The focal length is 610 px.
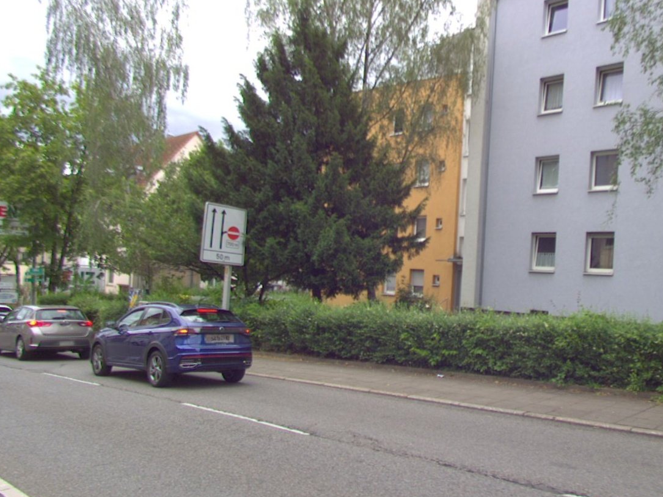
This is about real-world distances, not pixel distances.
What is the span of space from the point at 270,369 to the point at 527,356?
6.77m

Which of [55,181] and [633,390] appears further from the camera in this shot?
[55,181]

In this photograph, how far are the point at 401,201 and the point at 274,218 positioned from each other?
3.92 meters

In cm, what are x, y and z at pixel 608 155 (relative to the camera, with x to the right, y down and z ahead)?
(921, -301, 1952)

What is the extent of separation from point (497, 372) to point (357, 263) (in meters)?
6.59

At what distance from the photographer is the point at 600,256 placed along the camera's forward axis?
64.9ft

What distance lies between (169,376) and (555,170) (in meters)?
15.8

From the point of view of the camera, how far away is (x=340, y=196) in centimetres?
1740

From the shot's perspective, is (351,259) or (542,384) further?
(351,259)

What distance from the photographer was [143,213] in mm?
23498

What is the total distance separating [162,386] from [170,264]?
38.2 feet

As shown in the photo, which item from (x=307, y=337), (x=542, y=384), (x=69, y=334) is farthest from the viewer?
(x=69, y=334)

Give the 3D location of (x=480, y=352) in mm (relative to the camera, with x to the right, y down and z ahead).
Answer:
(2913, 1973, 11597)

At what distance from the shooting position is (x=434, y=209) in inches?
1176

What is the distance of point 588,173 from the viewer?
19.8 metres

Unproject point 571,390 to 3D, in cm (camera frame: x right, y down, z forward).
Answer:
(419, 241, 1014)

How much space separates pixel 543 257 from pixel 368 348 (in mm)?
10304

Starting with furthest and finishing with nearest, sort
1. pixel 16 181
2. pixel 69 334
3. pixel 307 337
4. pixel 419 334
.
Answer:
1. pixel 16 181
2. pixel 69 334
3. pixel 307 337
4. pixel 419 334

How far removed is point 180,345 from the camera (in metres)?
11.0

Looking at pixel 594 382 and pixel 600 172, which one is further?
pixel 600 172

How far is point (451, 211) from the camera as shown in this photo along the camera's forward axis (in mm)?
28997

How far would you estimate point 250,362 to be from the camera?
11710mm

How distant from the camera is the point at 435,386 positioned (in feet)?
37.7
